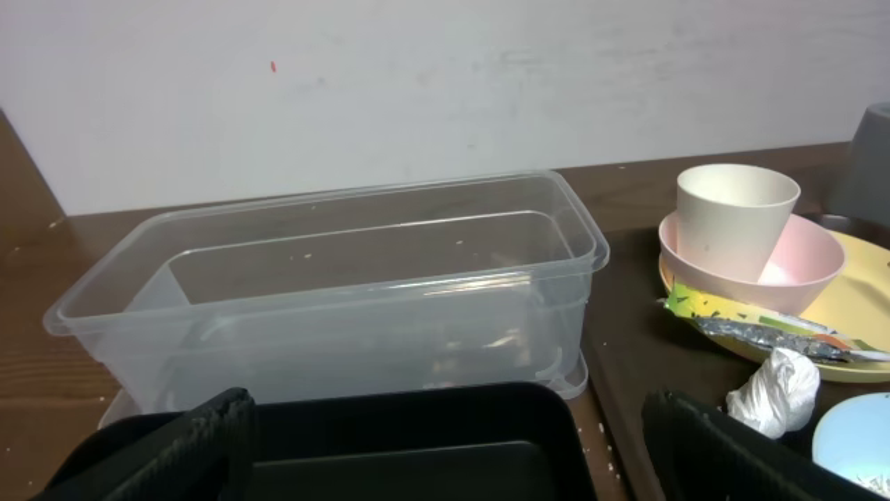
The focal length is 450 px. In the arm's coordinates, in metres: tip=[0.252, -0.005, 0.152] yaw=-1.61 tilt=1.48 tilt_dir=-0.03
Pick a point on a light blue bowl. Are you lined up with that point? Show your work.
Light blue bowl: pixel (851, 439)
Spot straight below the gripper: below the image
Offset right in the image: about 0.191 m
Offset up in the image: about 0.078 m
Image right, in the arm's axes = (cos(yaw), sin(yaw)) = (cos(-1.61), sin(-1.61)) = (-0.039, -0.999)
Image up, in the arm's axes = (-sin(yaw), cos(yaw)) = (0.999, -0.039)
Move = offset right * image right + offset up * image up = 0.191 * (-0.039, -0.999) + 0.078 * (0.999, -0.039) = (0.070, -0.194) m
Target = tip + move = (0.252, -0.005) + (0.070, -0.194) = (0.322, -0.199) m
Distance to move = sqrt(0.070^2 + (-0.194)^2) = 0.206 m
Lined up (within 0.02 m)? 0.206 >= 0.02, so no
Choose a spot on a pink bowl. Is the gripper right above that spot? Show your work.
Pink bowl: pixel (808, 259)
Spot straight below the gripper: below the image
Offset right in the image: about 0.254 m
Offset up in the image: about 0.210 m
Image right, in the arm's axes = (cos(yaw), sin(yaw)) = (cos(-1.61), sin(-1.61)) = (-0.039, -0.999)
Image up, in the arm's axes = (-sin(yaw), cos(yaw)) = (0.999, -0.039)
Move = offset right * image right + offset up * image up = 0.254 * (-0.039, -0.999) + 0.210 * (0.999, -0.039) = (0.200, -0.262) m
Target = tip + move = (0.252, -0.005) + (0.200, -0.262) = (0.452, -0.267) m
Distance to move = sqrt(0.200^2 + (-0.262)^2) = 0.330 m
Lined up (within 0.02 m)? 0.330 >= 0.02, so no
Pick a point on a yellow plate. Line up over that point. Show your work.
Yellow plate: pixel (851, 306)
Spot straight below the gripper: below the image
Offset right in the image: about 0.286 m
Offset up in the image: about 0.195 m
Image right, in the arm's axes = (cos(yaw), sin(yaw)) = (cos(-1.61), sin(-1.61)) = (-0.039, -0.999)
Image up, in the arm's axes = (-sin(yaw), cos(yaw)) = (0.999, -0.039)
Move = offset right * image right + offset up * image up = 0.286 * (-0.039, -0.999) + 0.195 * (0.999, -0.039) = (0.184, -0.293) m
Target = tip + move = (0.252, -0.005) + (0.184, -0.293) = (0.436, -0.298) m
Distance to move = sqrt(0.184^2 + (-0.293)^2) = 0.346 m
Already lined up (within 0.02 m)? 0.346 >= 0.02, so no
